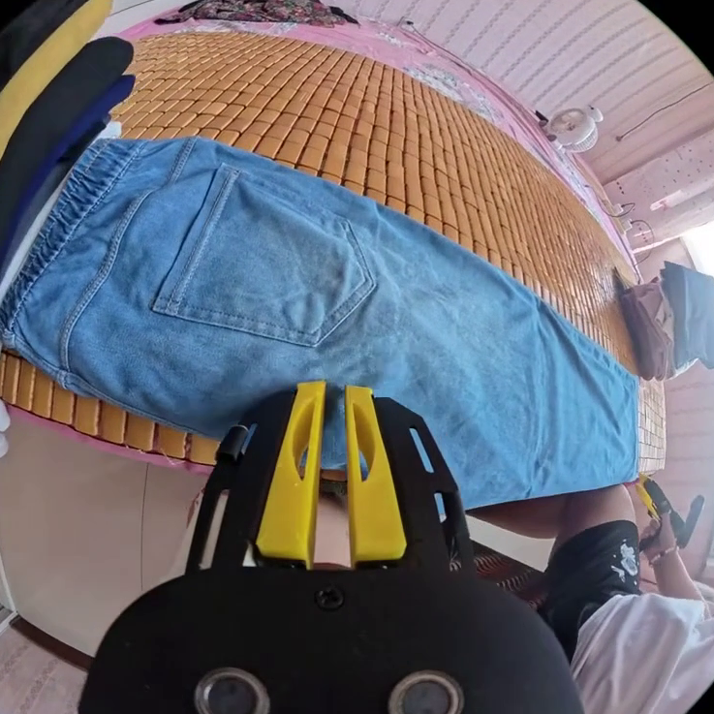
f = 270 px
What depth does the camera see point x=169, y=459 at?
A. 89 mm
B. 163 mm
B.
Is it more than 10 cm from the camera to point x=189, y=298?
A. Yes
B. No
A.
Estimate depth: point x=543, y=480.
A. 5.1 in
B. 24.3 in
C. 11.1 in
C.
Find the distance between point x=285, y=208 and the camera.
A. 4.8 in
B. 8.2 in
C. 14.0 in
B.
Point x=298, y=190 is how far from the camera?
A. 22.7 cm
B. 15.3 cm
A.
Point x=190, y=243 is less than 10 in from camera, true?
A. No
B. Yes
B.
